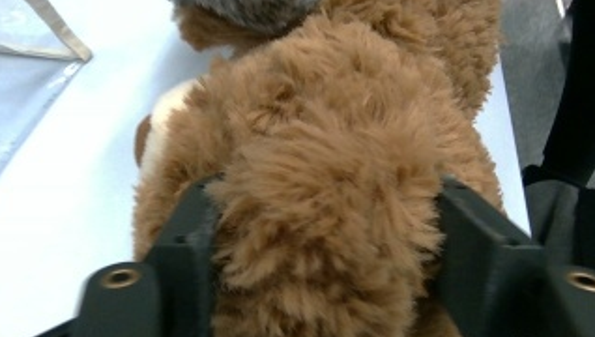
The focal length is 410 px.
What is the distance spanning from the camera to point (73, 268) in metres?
0.202

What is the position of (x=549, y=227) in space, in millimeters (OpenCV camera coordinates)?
(200, 47, 323)

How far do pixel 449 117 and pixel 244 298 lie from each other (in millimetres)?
82

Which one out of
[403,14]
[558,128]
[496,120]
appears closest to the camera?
[403,14]

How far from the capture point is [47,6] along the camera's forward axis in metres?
0.256

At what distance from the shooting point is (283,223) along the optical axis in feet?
0.256

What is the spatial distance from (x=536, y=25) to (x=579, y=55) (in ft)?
3.961

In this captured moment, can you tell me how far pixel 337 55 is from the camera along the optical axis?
10.4 centimetres

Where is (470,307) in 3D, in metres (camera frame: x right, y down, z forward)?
(0.033, 0.026, 0.076)

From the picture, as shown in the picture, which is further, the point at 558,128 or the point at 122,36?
the point at 558,128

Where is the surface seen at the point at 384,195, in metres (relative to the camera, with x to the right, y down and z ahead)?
(0.018, 0.006, 0.084)

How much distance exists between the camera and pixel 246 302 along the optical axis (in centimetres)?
7.9

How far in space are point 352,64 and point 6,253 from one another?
20.9 cm

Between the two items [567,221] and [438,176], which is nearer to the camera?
[438,176]

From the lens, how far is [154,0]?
34.1cm

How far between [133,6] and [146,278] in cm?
33.3

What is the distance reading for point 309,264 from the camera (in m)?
0.077

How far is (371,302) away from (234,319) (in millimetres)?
27

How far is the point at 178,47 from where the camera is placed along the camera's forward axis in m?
0.304

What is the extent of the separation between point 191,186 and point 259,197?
2.3 centimetres

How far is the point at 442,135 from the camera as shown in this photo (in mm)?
113

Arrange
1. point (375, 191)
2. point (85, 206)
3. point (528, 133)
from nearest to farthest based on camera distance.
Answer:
point (375, 191) → point (85, 206) → point (528, 133)

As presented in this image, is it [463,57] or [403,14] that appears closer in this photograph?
[403,14]
